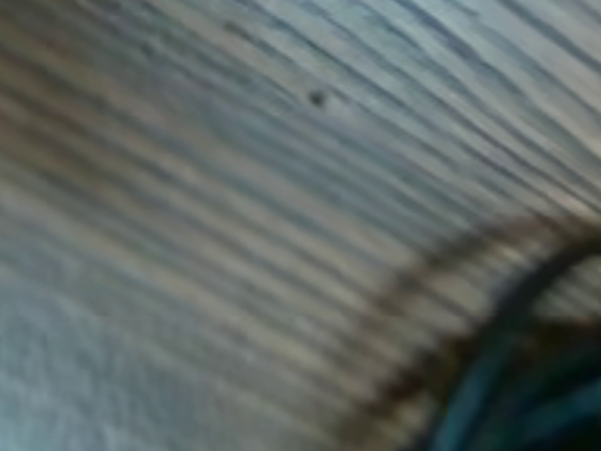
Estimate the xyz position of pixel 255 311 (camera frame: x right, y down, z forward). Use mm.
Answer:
(-7, 12, 144)

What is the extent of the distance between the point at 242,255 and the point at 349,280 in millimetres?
16

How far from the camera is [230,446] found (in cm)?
14.9

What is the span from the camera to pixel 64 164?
133 millimetres

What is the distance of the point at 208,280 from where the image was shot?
0.464 ft

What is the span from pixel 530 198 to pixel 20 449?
8.1 cm

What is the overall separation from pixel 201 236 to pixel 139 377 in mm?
22

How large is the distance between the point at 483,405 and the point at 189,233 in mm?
50

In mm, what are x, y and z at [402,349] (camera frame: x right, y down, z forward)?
(15, 18, 150)

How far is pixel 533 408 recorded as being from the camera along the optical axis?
0.495ft

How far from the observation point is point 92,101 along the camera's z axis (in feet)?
0.43

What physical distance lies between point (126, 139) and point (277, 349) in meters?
0.04

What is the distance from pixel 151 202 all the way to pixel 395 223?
0.03 meters

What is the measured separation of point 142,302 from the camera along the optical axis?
14.0 cm

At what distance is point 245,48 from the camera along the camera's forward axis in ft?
0.44

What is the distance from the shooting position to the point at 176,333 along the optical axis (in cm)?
14.3

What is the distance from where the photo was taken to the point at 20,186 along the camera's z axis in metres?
0.13

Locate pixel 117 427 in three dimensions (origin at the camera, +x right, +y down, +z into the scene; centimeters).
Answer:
(-2.7, 2.9, 14.5)
